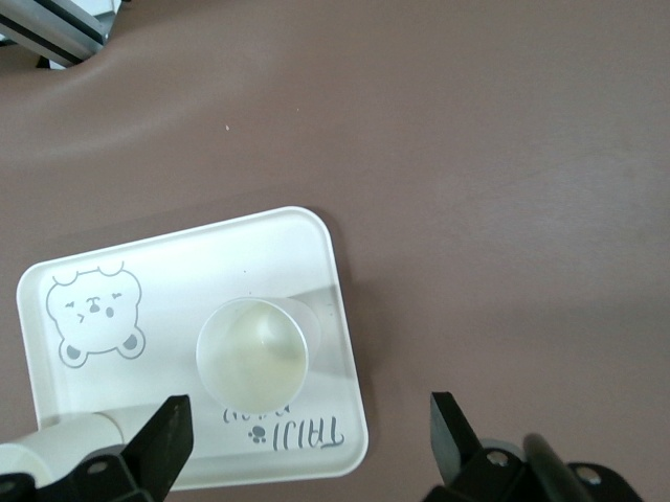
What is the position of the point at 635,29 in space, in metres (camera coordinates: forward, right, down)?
(0.294, 0.218, -0.163)

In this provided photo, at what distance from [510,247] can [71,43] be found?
40.4 cm

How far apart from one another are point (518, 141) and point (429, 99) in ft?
0.25

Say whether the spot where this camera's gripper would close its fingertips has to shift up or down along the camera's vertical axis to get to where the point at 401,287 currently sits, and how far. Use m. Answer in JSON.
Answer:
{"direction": "up", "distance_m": 0.032}

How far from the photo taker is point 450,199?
319 millimetres

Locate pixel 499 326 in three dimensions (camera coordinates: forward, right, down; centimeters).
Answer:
(31.3, 12.6, 5.8)

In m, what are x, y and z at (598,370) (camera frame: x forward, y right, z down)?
(0.300, 0.195, 0.088)

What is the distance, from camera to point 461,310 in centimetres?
31.8

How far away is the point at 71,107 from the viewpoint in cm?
38.0

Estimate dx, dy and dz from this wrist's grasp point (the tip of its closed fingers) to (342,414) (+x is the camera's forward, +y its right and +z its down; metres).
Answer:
(0.170, 0.015, 0.074)

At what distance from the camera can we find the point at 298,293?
340 mm

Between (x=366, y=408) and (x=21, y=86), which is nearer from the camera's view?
(x=366, y=408)

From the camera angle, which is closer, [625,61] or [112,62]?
[625,61]

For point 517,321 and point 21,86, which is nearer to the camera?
point 517,321

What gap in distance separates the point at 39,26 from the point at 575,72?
417 mm

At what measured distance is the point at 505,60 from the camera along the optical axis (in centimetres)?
31.0

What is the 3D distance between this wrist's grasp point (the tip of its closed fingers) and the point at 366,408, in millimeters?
186

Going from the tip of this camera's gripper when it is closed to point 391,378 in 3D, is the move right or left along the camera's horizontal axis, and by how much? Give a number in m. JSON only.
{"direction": "right", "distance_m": 0.054}

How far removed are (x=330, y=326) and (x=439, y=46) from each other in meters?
0.24

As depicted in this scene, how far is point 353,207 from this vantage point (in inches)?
13.12

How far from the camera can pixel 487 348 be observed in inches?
12.39

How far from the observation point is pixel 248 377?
1.009ft

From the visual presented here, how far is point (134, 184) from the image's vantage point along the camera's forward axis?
0.37m

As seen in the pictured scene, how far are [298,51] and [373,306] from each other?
22.3 cm

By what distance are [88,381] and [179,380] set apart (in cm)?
9.5
